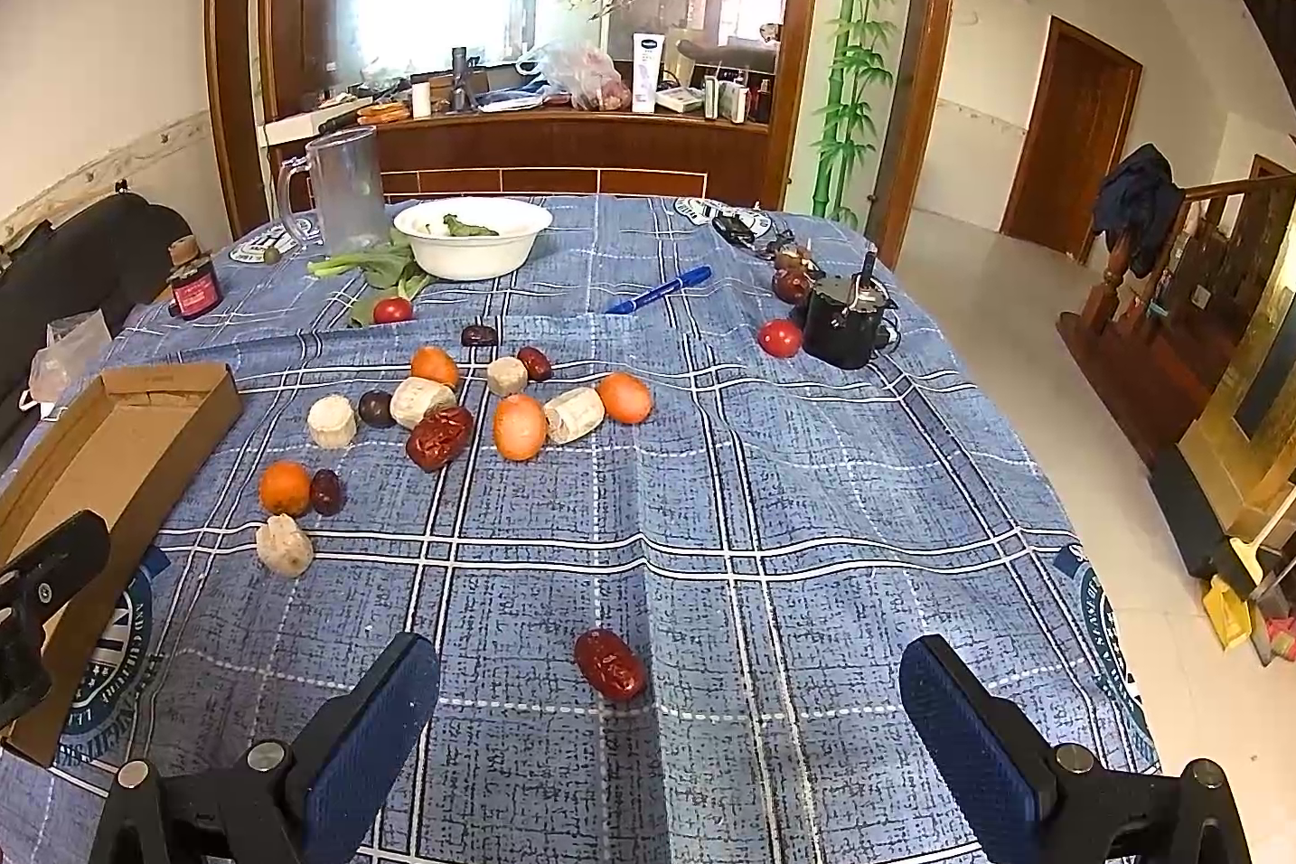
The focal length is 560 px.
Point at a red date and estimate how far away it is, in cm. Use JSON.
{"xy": [610, 665], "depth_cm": 20.4}
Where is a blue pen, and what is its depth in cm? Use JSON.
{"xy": [690, 277], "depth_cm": 48.7}
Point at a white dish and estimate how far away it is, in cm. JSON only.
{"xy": [454, 258], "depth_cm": 43.5}
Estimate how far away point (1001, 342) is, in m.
2.207
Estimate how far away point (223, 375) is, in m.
0.291
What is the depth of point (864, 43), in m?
0.806
